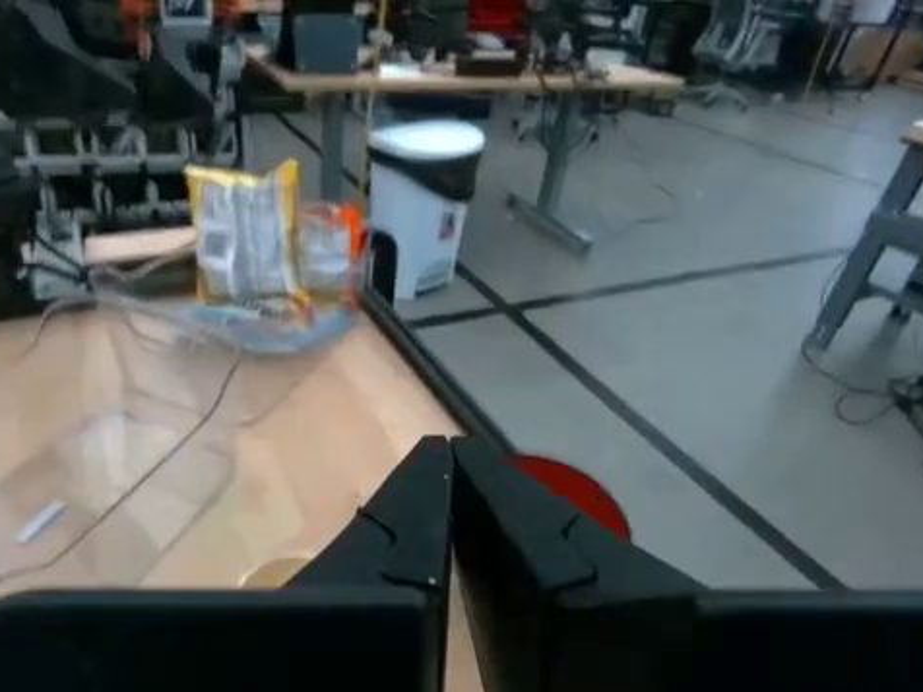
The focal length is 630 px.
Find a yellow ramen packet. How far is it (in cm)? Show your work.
Position in the image: (241, 202)
Edge pixels: (241, 173), (251, 302)
Apparent span = sqrt((251 - 241)**2 + (302 - 173)**2) = 129 px
True span ~ 12.6 cm
Distance from the camera = focal length * true span / apparent span = 630 * 12.6 / 129 = 61.5 cm
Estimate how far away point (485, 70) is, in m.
2.588
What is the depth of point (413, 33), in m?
2.895
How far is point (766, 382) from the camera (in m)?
2.195
